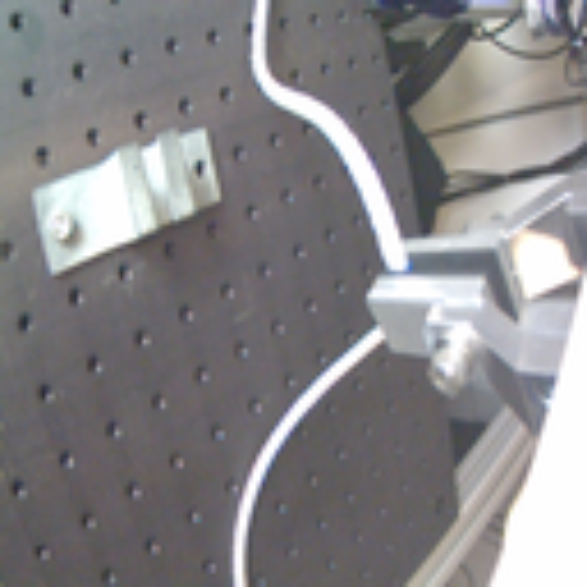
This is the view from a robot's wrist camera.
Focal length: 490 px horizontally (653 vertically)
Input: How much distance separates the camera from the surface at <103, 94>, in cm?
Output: 20.8 centimeters, roughly.
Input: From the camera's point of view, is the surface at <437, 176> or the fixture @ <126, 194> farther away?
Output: It would be the surface at <437, 176>.
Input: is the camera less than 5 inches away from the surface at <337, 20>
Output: no
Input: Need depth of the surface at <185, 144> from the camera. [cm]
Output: It's 23.1 centimeters away.
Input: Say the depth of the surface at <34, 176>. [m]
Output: 0.191 meters.
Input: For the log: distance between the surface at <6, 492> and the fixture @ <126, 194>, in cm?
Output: Somewhere around 11.1 centimeters.
